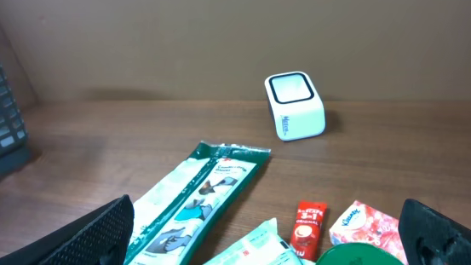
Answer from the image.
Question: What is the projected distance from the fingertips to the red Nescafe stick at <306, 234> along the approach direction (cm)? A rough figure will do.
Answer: Along where the gripper points, the separation between its tips and the red Nescafe stick at <306, 234> is 14 cm.

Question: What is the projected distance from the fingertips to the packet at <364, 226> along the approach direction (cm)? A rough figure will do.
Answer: Along where the gripper points, the separation between its tips and the packet at <364, 226> is 14 cm.

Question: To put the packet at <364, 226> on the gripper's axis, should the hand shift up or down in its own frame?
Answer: For pointing at the packet at <364, 226>, the required vertical shift in the gripper frame is down.

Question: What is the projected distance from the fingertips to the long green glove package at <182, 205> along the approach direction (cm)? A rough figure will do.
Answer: Along where the gripper points, the separation between its tips and the long green glove package at <182, 205> is 20 cm.

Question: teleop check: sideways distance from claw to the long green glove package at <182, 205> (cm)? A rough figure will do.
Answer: To be in line with the long green glove package at <182, 205>, the fingertips should slide 11 cm to the left.

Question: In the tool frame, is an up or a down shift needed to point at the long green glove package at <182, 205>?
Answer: In the gripper frame, pointing straight at the long green glove package at <182, 205> requires the gripper to move down.

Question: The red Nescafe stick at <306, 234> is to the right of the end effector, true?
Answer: yep

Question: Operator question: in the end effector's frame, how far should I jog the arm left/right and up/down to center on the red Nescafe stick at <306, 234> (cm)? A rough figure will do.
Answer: To line the gripper up with the red Nescafe stick at <306, 234> in its own frame, it should move 4 cm to the right and 17 cm down.

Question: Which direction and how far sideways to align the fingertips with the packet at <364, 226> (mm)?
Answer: The left-right offset of the packet at <364, 226> with respect to the end effector is 102 mm to the right.

